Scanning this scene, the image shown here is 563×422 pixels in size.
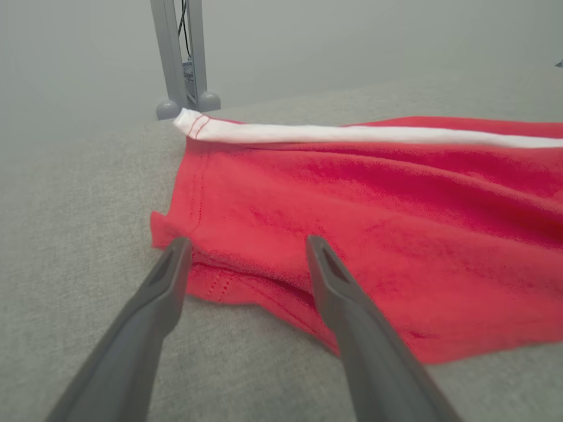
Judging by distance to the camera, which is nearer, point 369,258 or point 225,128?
point 369,258

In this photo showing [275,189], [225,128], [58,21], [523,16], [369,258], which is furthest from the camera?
[523,16]

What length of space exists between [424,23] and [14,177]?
29.16 inches

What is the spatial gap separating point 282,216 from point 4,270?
5.03 inches

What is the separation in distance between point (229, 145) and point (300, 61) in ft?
1.485

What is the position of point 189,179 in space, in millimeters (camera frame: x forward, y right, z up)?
(159, -52, 18)

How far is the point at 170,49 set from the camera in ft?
1.445

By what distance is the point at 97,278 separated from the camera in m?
0.113

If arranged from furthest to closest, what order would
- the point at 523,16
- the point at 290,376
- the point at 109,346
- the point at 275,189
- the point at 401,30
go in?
the point at 523,16 > the point at 401,30 > the point at 275,189 > the point at 290,376 > the point at 109,346

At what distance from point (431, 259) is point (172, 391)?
0.120m

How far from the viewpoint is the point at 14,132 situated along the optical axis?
0.405m

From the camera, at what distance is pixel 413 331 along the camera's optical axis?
0.374 ft

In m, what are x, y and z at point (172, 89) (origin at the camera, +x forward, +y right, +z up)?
(0.487, -0.188, 0.210)

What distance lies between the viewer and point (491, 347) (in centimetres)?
11.8

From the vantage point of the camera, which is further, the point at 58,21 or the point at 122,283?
the point at 58,21

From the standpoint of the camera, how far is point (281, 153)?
0.573 ft

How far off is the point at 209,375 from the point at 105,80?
1.588ft

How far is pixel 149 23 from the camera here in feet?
1.311

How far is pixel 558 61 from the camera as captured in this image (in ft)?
2.916

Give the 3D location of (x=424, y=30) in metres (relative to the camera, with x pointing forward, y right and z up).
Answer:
(0.628, 0.295, 0.374)

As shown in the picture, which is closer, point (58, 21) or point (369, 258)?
point (369, 258)

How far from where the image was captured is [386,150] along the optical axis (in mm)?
172

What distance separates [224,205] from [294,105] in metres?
0.133
